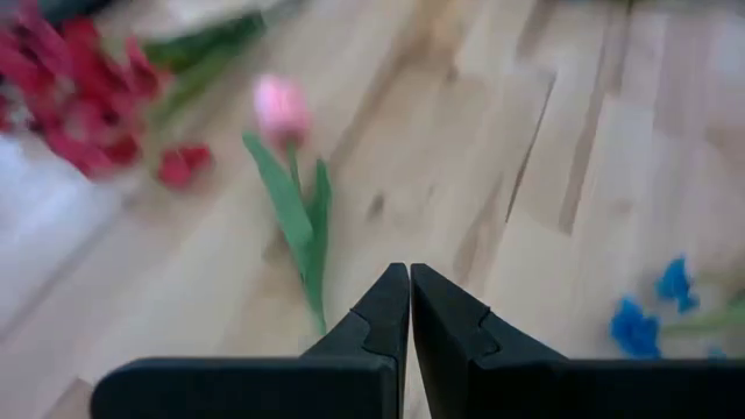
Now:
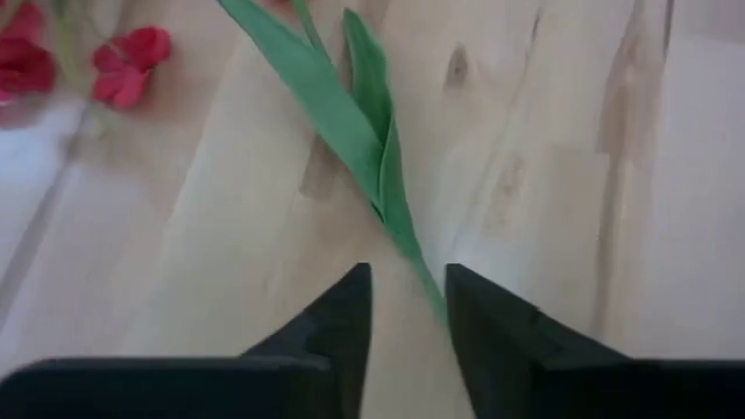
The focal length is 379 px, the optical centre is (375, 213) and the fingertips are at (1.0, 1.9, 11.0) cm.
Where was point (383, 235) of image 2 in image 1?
[303, 294]
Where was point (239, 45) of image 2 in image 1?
[248, 166]
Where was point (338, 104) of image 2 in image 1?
[295, 210]
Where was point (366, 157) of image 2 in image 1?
[304, 245]
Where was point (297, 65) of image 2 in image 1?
[278, 184]
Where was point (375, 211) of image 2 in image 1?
[301, 277]
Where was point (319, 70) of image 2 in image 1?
[289, 191]
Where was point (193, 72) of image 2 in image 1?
[219, 174]
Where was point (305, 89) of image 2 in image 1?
[279, 198]
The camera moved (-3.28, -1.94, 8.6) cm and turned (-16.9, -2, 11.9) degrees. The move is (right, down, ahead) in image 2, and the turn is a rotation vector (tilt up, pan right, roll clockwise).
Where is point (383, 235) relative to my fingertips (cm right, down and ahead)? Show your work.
In image 1: (303, 294)
Lens distortion: small
With the camera's turn undone = (303, 294) rotated by (16.9, 2, -11.9) degrees = (324, 193)
Parallax in x = 324 - 383 = -59 px
Pixels from centre = 324 - 375 = -51 px
Depth = (focal length · move right - pixels from centre · move ahead) / parallax = (379 · (-3.28) - (-51) · 8.6) / (-59) = (-1243.12 - (-438.6)) / (-59) = -804.52 / (-59) = 13.6 cm
Right of the camera = (x - centre x) · depth / focal length = (383 - 375) · 13.6 / 379 = 0.3 cm
Down from the camera = (y - centre y) · depth / focal length = (235 - 213) · 13.6 / 379 = 0.8 cm
From the fingertips = (right, down, depth) - fingertips = (0.3, 0.8, 13.6) - (1.0, 1.9, 11.0) = (-0.7, -1.1, 2.6) cm
Is that point where the fingertips would close? no
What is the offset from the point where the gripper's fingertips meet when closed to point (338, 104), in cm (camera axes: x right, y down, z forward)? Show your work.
In image 1: (295, 210)
Lens distortion: small
With the camera's turn undone = (295, 210) rotated by (16.9, 2, -11.9) degrees = (295, 112)
Parallax in x = 295 - 338 = -43 px
Pixels from centre = 295 - 375 = -80 px
Depth = (focal length · move right - pixels from centre · move ahead) / parallax = (379 · (-3.28) - (-80) · 8.6) / (-43) = (-1243.12 - (-688)) / (-43) = -555.12 / (-43) = 12.9 cm
Right of the camera = (x - centre x) · depth / focal length = (338 - 375) · 12.9 / 379 = -1.3 cm
Down from the camera = (y - centre y) · depth / focal length = (104 - 213) · 12.9 / 379 = -3.7 cm
From the fingertips = (right, down, depth) - fingertips = (-1.3, -3.7, 12.9) - (1.0, 1.9, 11.0) = (-2.3, -5.6, 1.9) cm
Is that point where the fingertips would close? no
